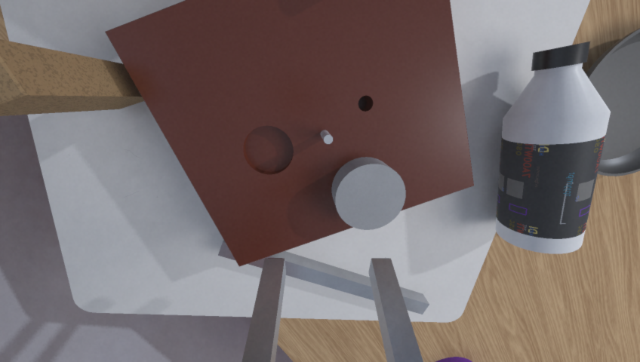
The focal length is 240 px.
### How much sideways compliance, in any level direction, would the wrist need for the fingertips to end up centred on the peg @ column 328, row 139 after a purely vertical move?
6 centimetres

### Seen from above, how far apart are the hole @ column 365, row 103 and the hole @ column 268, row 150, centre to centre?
7 centimetres

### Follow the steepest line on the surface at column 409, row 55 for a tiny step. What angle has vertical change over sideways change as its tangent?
0 degrees

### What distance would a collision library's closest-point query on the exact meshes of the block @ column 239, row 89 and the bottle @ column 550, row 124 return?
4 centimetres

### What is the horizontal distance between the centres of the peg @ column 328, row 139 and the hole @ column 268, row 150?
4 centimetres

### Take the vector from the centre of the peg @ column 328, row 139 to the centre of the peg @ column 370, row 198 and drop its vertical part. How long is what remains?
5 centimetres

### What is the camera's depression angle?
71 degrees

